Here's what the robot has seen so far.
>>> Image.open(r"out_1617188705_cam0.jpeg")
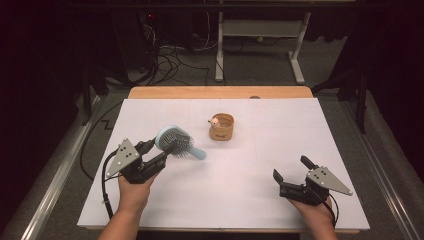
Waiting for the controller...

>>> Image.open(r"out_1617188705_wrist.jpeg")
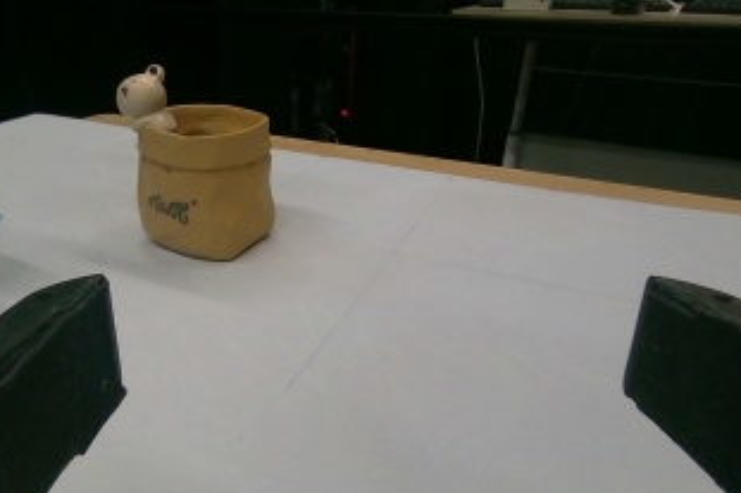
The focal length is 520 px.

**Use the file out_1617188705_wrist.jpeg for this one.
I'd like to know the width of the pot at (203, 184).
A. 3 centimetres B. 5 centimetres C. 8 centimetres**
C

